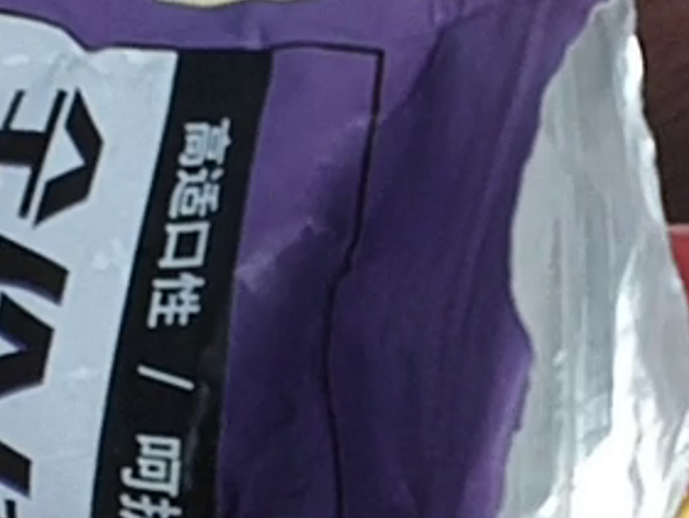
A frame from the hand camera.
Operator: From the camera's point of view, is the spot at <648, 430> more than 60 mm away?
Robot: yes
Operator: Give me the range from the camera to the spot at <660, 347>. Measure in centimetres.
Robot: The depth is 9 cm.
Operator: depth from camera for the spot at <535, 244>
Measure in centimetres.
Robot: Looks like 9 cm.
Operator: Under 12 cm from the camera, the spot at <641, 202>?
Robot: yes
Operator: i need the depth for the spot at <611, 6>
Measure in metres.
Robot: Maybe 0.09 m.
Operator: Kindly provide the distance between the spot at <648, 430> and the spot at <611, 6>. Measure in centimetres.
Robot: approx 5 cm
